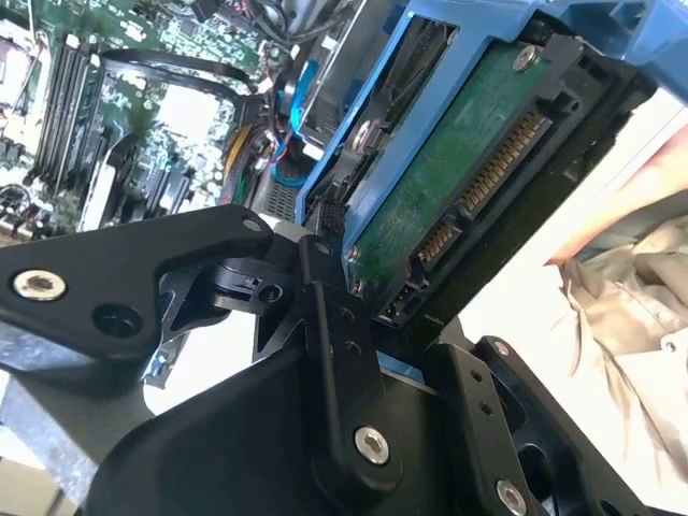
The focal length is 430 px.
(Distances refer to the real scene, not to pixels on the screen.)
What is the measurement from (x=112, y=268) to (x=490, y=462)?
0.07m

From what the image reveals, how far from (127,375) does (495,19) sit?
10.7 centimetres

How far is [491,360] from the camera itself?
11.4 centimetres

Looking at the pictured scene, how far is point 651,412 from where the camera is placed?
0.55 meters

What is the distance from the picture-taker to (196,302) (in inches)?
3.94

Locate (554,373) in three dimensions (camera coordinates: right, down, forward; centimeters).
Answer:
(31.0, 17.1, 62.0)

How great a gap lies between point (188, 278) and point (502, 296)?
528 millimetres

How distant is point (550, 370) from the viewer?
2.039 feet

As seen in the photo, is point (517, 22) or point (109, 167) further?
point (109, 167)

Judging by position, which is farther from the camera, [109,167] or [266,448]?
[109,167]

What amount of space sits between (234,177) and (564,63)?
31.1 centimetres

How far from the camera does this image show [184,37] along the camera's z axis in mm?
362

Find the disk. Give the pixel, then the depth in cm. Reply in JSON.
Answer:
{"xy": [452, 183], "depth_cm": 9.8}

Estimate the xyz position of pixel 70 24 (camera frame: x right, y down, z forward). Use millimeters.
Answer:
(-227, -195, 351)

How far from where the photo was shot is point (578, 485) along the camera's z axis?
0.08 metres

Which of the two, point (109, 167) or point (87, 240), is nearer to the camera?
point (87, 240)

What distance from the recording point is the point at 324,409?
0.07 metres

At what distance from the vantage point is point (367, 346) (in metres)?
0.08
